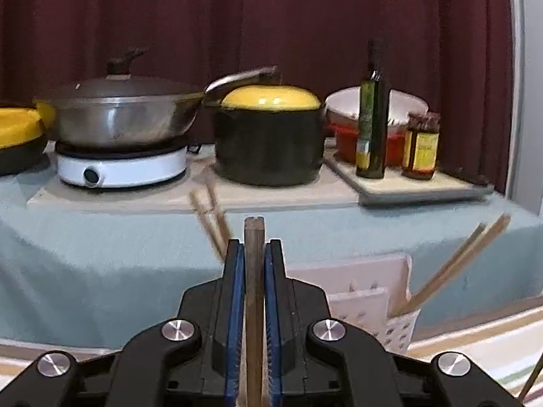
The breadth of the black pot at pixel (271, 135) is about 20.8 cm.
